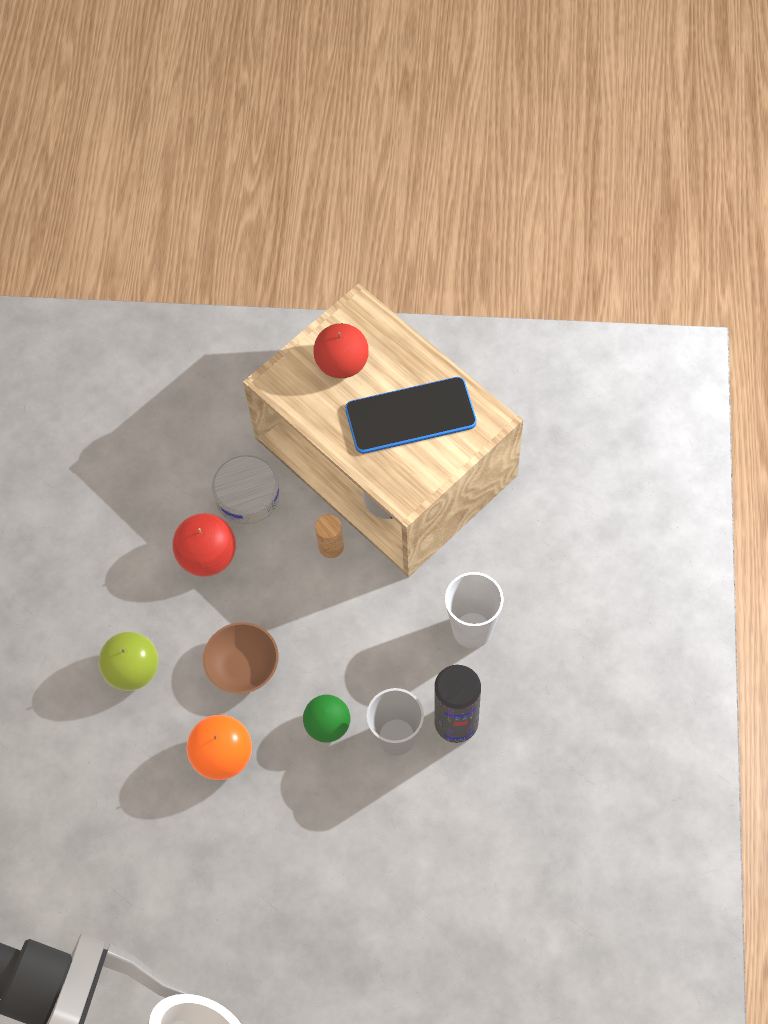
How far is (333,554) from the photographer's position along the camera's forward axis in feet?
6.64

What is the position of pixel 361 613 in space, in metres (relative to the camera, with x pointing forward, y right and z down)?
(2.001, -0.028, 0.126)

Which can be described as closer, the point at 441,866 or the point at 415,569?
the point at 441,866

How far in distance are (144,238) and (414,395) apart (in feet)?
4.63

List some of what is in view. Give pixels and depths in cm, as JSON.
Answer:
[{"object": "cup", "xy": [395, 720], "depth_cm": 193.6}, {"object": "bowl", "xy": [240, 658], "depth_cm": 197.6}]

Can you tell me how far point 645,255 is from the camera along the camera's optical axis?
3150 millimetres

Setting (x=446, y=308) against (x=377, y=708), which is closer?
(x=377, y=708)

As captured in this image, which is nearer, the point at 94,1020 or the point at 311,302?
the point at 94,1020

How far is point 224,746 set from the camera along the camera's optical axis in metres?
1.86

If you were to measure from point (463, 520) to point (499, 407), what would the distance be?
16.4 centimetres

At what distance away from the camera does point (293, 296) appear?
3133 millimetres

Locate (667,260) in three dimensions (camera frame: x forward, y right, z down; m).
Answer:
(3.144, 0.555, -0.492)

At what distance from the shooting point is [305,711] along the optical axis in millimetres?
1904

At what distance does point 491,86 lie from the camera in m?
3.34

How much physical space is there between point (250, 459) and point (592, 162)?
1477 mm

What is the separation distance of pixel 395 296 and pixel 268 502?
1177 mm

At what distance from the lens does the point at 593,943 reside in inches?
71.62

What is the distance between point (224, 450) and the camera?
2106mm
